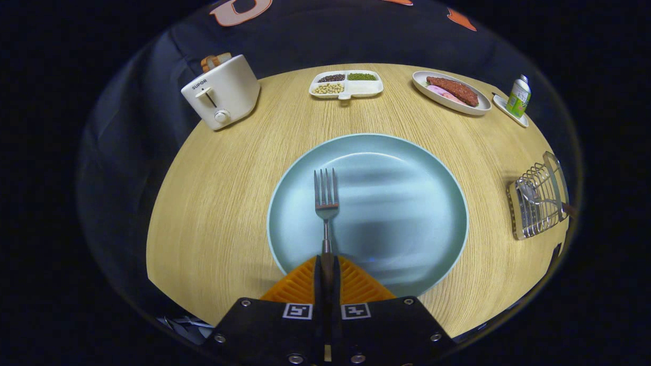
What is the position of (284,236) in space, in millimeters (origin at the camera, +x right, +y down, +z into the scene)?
(-42, 63, 167)

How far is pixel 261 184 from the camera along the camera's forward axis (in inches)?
8.98

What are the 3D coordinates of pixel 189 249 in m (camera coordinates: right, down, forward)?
(-0.214, 0.117, 0.188)

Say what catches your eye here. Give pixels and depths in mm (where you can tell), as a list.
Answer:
- round wooden table (223, 202): 223 mm
- small green-labelled bottle (518, 96)
- pale blue plate (408, 213): 164 mm
- oval white dish (435, 94): 238 mm
- white divided tray (366, 89): 294 mm
- wire holder (538, 205)

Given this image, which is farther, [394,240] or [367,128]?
[367,128]

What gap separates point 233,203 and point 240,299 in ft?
0.60

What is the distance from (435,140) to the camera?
21.5 cm

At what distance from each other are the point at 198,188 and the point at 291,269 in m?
0.24

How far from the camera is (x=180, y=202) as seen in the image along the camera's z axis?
0.24 m

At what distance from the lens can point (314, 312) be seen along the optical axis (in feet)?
0.19

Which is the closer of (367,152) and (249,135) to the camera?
(367,152)

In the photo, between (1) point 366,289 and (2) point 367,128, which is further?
(2) point 367,128

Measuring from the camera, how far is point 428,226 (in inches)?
5.95

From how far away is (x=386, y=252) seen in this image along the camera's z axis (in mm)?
148

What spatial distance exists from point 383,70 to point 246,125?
1.371ft

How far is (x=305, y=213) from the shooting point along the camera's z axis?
0.602ft

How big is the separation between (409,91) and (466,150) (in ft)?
0.66

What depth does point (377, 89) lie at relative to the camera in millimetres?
289
